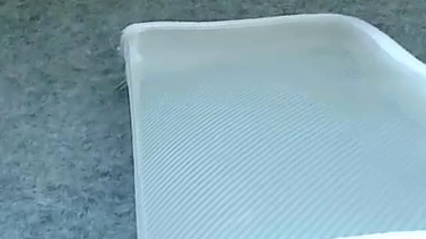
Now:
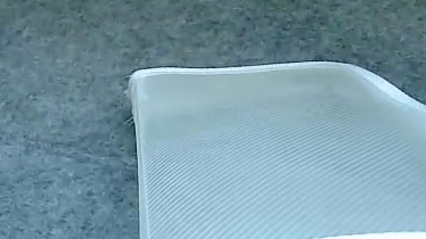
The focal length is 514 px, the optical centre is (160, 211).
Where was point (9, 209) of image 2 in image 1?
out of view
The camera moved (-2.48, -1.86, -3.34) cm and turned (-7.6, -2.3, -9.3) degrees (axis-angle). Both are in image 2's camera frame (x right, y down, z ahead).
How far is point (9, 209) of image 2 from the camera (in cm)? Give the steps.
Match in image 1: out of view, so can't triangulate
Depth ~ 28.3 cm
